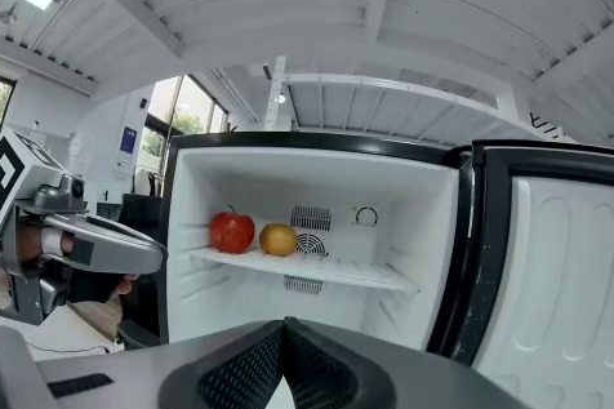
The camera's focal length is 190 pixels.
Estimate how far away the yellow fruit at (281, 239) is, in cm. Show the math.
Actual size: about 6.6 cm
Endpoints: (259, 239), (297, 239)
Apparent size = 297 - 259 = 38 px
Depth = focal length * actual size / apparent size = 190 * 6.6 / 38 = 33.0 cm
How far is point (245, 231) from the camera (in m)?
0.320
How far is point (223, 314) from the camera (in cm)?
43.1
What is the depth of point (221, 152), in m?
0.245
